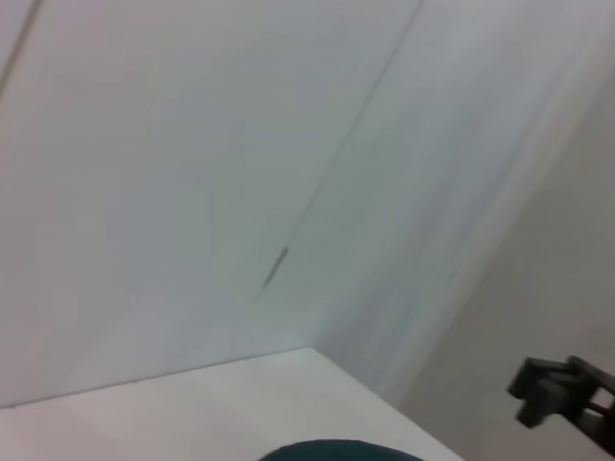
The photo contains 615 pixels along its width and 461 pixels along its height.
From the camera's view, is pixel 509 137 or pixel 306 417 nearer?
pixel 306 417

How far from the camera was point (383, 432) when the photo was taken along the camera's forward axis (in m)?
0.81

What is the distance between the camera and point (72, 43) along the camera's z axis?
0.35 m

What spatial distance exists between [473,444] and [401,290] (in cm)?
77.0

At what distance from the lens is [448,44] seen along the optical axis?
2.438ft

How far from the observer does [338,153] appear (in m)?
0.67

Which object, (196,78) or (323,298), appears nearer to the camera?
(196,78)

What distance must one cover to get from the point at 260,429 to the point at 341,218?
0.26 meters

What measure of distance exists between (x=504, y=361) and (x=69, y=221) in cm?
147.1

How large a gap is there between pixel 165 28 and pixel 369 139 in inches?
13.62

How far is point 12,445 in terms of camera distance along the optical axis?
1.436 feet

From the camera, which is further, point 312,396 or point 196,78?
point 312,396

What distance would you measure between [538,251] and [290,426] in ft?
3.83

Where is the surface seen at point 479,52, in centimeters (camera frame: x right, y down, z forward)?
(21.3, -22.2, 83.0)

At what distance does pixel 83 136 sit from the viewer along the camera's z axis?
15.39 inches

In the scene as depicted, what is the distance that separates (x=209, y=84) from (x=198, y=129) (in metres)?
0.03

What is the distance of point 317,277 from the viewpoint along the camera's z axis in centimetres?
80.3

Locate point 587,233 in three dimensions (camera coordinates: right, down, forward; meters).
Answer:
(0.686, 0.007, 1.630)

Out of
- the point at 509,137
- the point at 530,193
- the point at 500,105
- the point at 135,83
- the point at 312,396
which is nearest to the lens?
the point at 135,83

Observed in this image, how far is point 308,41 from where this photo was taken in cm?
52.2

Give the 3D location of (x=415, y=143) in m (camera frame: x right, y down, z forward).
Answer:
(0.133, -0.108, 0.820)

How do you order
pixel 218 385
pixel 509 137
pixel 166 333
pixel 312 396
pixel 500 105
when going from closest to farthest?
pixel 166 333, pixel 218 385, pixel 312 396, pixel 500 105, pixel 509 137

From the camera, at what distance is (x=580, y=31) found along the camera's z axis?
3.856ft
